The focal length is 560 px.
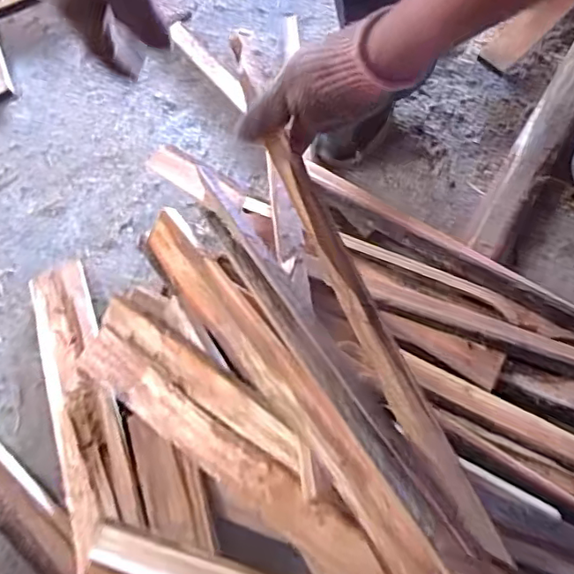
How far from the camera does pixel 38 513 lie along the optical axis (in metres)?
0.665

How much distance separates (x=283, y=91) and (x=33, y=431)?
530 mm

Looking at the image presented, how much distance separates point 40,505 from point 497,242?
56.4cm

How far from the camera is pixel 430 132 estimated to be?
0.790 m

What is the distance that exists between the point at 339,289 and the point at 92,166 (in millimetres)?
581

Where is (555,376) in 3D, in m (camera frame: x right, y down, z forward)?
(0.280, 0.086, 0.571)

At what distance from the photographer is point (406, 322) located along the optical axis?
2.078 ft

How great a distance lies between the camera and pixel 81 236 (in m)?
0.839

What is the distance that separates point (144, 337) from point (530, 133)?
554mm

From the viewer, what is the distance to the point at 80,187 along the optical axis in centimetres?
87.5

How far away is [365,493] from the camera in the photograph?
458mm

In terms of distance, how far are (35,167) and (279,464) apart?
1.998 ft

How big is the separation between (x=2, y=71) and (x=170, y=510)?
78.4 centimetres

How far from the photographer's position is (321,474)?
493 mm

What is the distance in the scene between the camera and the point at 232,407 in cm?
60.5

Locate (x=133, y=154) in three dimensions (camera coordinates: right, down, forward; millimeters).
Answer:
(-224, -213, 885)

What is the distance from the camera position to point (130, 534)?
0.593 m

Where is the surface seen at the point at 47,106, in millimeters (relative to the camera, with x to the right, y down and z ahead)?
(-379, -308, 955)
